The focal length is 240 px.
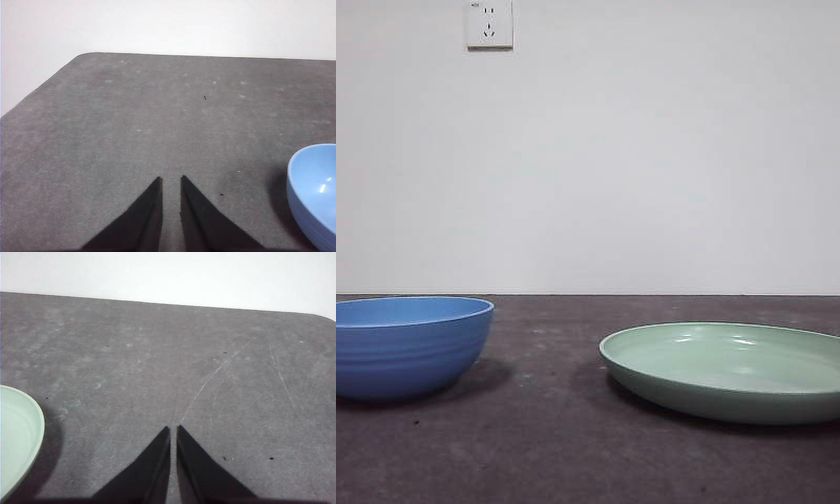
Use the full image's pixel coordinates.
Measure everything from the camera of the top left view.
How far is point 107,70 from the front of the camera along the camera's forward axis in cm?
59.1

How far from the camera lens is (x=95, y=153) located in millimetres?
323

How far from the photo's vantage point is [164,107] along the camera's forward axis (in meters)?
0.44

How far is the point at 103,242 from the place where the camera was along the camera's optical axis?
70 mm

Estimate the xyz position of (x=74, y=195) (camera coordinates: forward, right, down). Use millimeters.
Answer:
(264, -107, 76)

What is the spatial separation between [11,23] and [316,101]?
0.79 m

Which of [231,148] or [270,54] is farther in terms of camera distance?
[270,54]

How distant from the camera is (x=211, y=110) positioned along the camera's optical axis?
43.1 centimetres

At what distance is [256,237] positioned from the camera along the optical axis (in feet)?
0.74

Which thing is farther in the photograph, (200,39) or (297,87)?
(200,39)

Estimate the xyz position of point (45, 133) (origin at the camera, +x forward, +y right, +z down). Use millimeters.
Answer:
(361, -190, 10)

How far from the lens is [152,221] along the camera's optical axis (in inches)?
3.51

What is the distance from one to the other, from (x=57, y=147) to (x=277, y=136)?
32.3 cm

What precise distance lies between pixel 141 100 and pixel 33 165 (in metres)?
0.22

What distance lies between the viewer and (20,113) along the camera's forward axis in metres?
0.41

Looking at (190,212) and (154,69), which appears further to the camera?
(154,69)

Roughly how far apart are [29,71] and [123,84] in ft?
1.32
